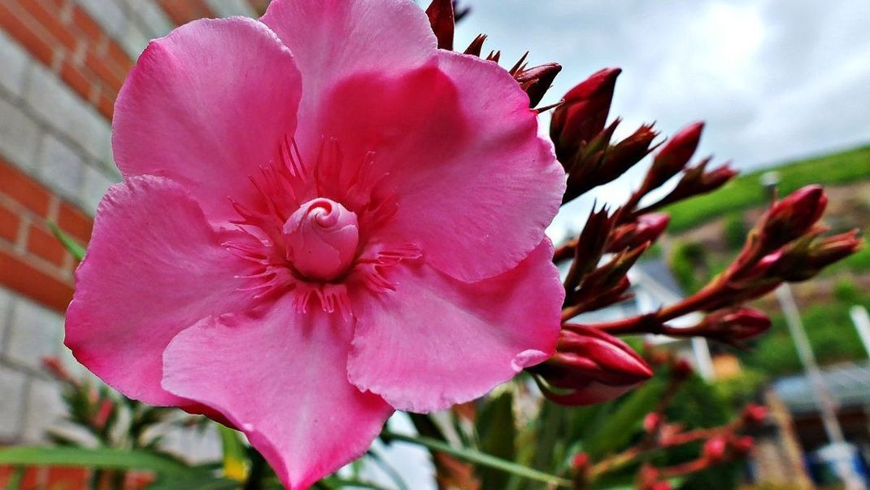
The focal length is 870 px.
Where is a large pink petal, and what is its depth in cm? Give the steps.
Position in the image: (454, 159)
Endpoints: (371, 74), (537, 244)
Span in the image = √((537 − 371)² + (244 − 74)²) = 238 px
True span ≈ 2.4 cm
Distance = focal length × true span ÷ span in the image = 870 × 2.4 ÷ 238 = 8.8 cm
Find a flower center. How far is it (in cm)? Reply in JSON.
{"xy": [321, 239], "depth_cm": 9.1}
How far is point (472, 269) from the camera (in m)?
0.09
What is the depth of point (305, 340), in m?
0.09
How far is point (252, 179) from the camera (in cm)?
9.3
